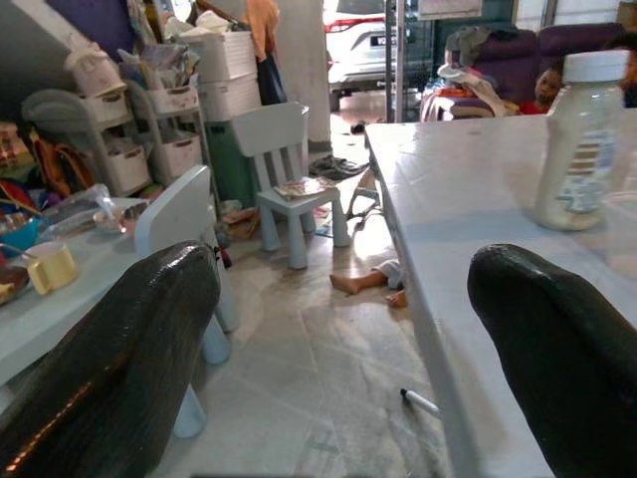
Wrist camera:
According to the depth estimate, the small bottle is 12.3 inches from the camera.
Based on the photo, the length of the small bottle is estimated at 5.5 inches.
